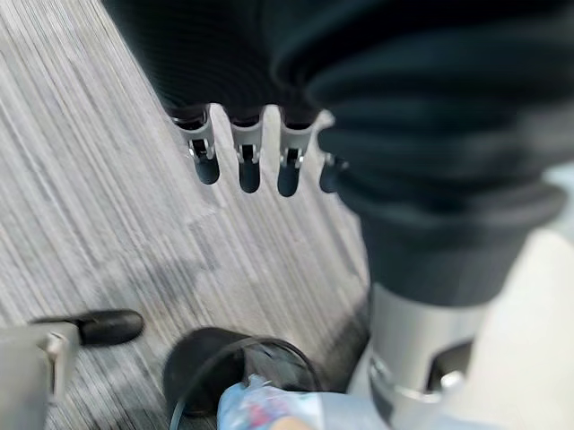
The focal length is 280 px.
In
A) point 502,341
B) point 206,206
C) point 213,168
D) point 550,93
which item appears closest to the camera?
point 550,93

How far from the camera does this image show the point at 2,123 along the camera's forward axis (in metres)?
0.444

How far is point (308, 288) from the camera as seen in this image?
2.139 feet

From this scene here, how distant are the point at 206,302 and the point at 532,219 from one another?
1.844 feet

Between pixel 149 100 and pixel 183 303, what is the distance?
396mm

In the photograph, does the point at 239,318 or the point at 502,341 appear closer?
the point at 502,341

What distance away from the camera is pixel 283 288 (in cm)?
62.5

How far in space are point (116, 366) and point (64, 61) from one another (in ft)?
1.772

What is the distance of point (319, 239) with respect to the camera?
2.238 ft

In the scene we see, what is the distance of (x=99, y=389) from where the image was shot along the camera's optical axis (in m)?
0.466

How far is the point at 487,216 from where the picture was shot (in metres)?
0.048

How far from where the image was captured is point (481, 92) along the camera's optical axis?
0.133 feet

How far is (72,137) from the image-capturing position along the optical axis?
0.485m

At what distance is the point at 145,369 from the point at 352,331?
45.2 centimetres

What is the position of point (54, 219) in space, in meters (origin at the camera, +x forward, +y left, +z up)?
(0.465, 0.394, 0.020)

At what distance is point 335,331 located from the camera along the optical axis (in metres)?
0.676

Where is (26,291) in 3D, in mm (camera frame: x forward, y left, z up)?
(437, 416, -94)

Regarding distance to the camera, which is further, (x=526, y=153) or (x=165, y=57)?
(x=165, y=57)

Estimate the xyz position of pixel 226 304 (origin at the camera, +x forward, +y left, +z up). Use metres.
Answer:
(0.567, 0.135, -0.147)

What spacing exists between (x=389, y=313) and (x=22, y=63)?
27.19 inches

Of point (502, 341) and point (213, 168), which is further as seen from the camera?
point (502, 341)

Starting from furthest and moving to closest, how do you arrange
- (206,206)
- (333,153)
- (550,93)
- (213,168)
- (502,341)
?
(206,206) > (502,341) > (213,168) > (333,153) > (550,93)

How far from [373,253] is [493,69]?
0.037m
